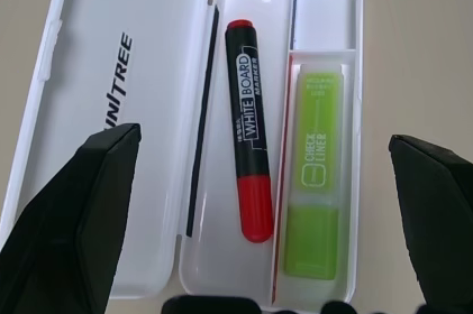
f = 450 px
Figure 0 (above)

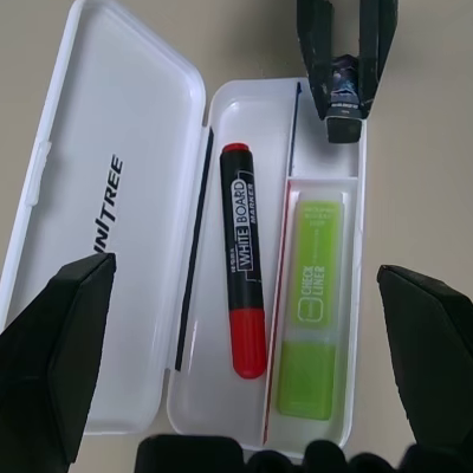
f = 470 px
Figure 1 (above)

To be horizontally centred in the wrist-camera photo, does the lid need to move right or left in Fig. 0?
right
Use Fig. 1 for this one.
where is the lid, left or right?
left
